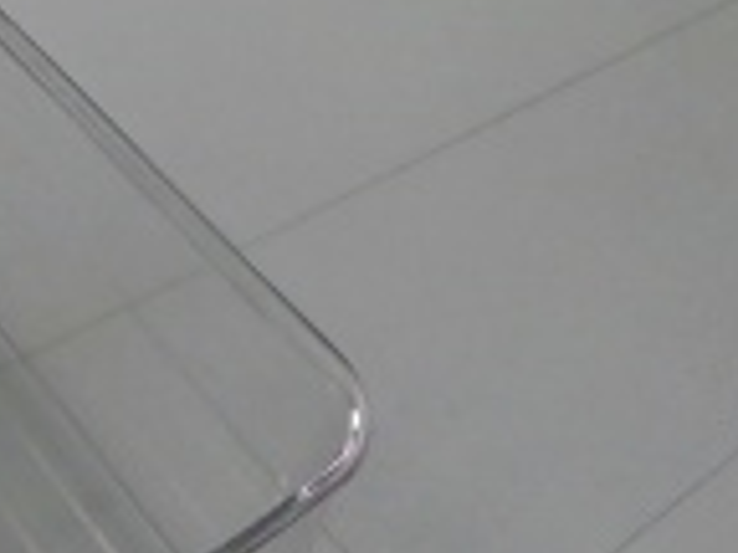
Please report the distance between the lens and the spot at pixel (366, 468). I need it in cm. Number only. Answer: 20
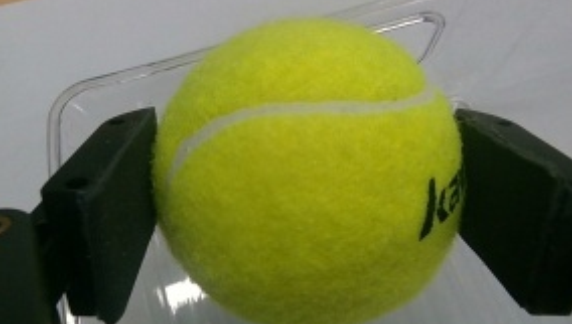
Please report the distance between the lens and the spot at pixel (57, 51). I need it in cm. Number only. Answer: 22
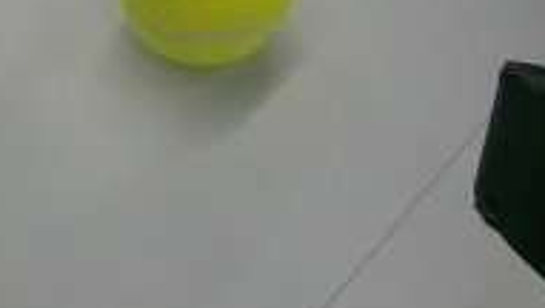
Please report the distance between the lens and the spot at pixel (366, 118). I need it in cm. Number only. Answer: 25
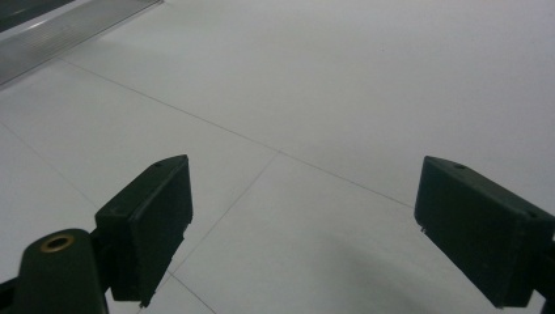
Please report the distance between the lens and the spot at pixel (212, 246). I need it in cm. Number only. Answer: 15
